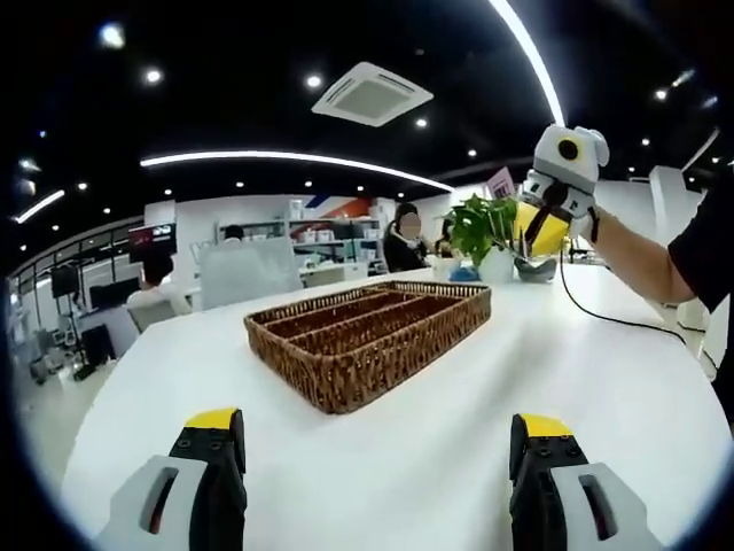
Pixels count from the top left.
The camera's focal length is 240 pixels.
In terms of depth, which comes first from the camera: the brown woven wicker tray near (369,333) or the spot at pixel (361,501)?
the spot at pixel (361,501)
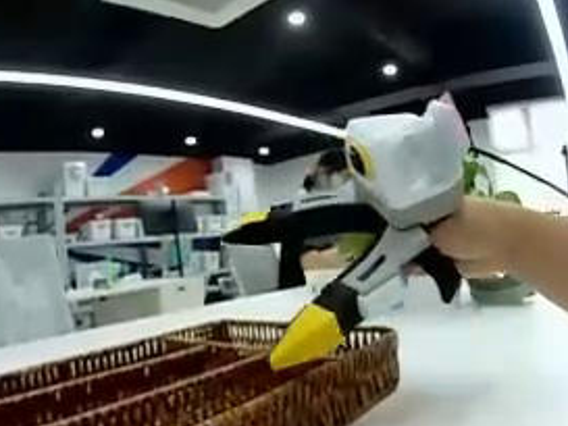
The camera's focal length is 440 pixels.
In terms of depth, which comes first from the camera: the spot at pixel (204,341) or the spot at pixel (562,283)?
the spot at pixel (562,283)
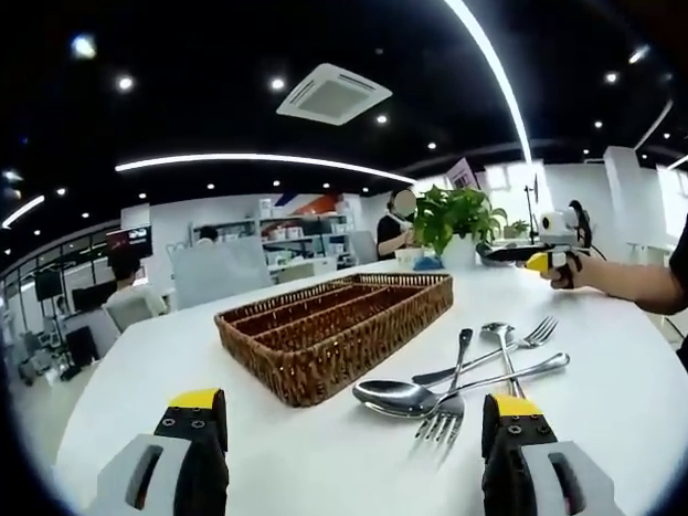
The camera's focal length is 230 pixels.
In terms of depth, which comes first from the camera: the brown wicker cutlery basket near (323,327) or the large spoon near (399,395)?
the large spoon
